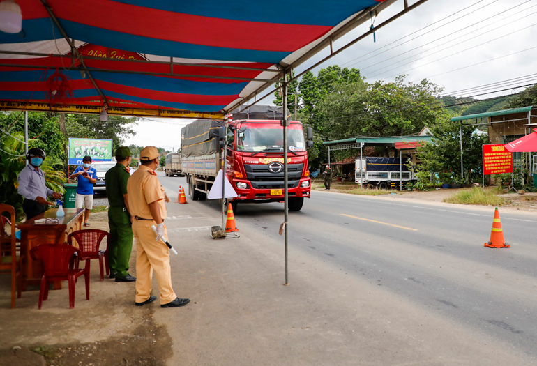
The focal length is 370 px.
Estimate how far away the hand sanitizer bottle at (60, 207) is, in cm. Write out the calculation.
Opposite edges: (59, 199), (59, 216)
Physical size ≈ 24.7 cm
Size in the image = 216 - 199 = 17 px
Distance = focal length · physical size / size in the image = 370 · 24.7 / 17 = 537.6 cm
